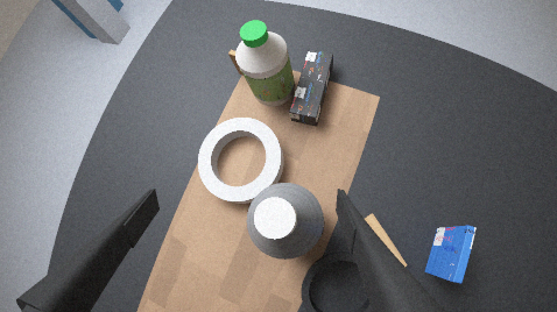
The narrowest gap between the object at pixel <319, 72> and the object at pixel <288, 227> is 3.9 inches.
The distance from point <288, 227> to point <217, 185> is 7.2 inches.
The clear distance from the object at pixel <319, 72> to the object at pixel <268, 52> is 0.4 inches.
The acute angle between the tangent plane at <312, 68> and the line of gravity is 90 degrees.
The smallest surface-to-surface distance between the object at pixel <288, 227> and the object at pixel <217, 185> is 0.8 inches.
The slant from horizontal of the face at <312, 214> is 56 degrees.
